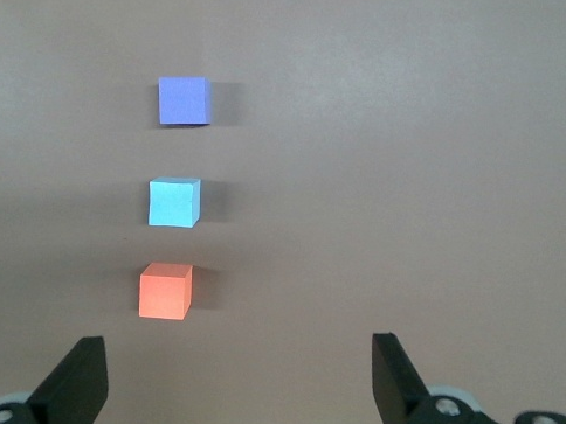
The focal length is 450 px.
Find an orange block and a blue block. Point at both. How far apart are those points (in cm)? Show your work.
Orange block: at (164, 282), depth ≈ 61.8 cm
Blue block: at (185, 95), depth ≈ 58.7 cm
Offset across the image ≈ 25.2 cm
Depth offset = 61.8 - 58.7 = 3.1 cm
Straight-line distance = √(offset across the image² + depth offset²) = √(25.2² + 3.1²) = 25.4 cm
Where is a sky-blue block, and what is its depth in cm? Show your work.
Position in the image: (174, 196)
Edges: (173, 225), (175, 177)
Size in the image = √((175 - 173)² + (225 - 177)²) = 48 px
Real size ≈ 6.4 cm
Depth = focal length · real size / size in the image = 450 · 6.4 / 48 = 60.0 cm
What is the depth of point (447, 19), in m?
0.62
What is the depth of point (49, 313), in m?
0.69
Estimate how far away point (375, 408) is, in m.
0.70
